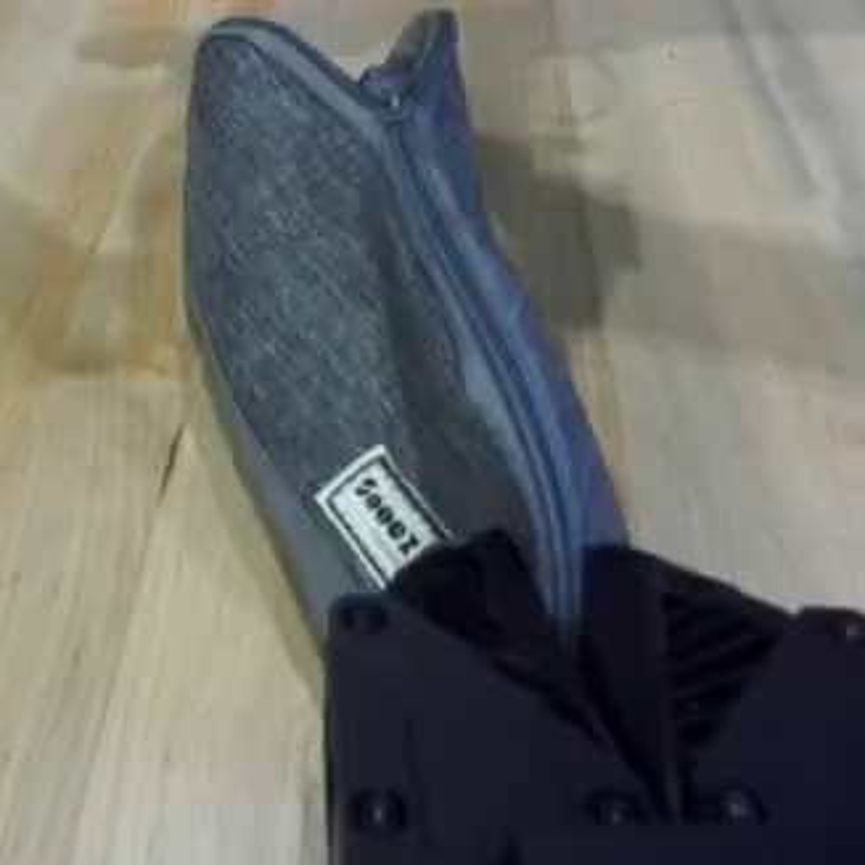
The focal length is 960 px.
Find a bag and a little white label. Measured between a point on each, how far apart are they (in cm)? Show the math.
Bag: pixel (382, 398), depth ≈ 23.1 cm
Little white label: pixel (392, 519), depth ≈ 22.3 cm
Offset across the image ≈ 2.9 cm
Depth offset = 23.1 − 22.3 = 0.8 cm
Total distance = √(offset across the image² + depth offset²) = √(2.9² + 0.8²) = 3.0 cm
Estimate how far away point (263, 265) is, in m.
0.257
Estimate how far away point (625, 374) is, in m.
0.310
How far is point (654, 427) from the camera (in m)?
0.295
